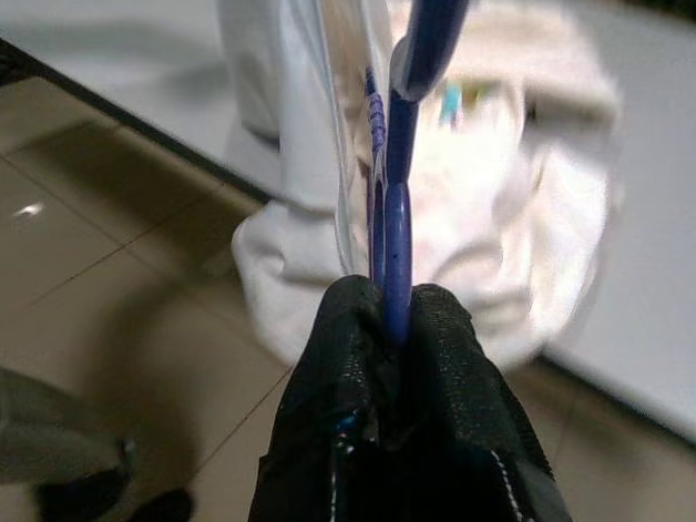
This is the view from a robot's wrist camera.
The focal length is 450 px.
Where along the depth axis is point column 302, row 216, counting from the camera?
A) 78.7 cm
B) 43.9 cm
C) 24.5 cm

C) 24.5 cm

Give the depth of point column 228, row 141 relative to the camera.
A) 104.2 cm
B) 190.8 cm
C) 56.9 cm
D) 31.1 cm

D) 31.1 cm

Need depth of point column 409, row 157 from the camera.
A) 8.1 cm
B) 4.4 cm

A) 8.1 cm

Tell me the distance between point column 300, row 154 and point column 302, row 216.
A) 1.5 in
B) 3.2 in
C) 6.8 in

A) 1.5 in

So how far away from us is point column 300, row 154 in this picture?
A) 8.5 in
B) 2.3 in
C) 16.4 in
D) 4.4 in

A) 8.5 in

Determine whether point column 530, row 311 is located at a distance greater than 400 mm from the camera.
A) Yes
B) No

B) No

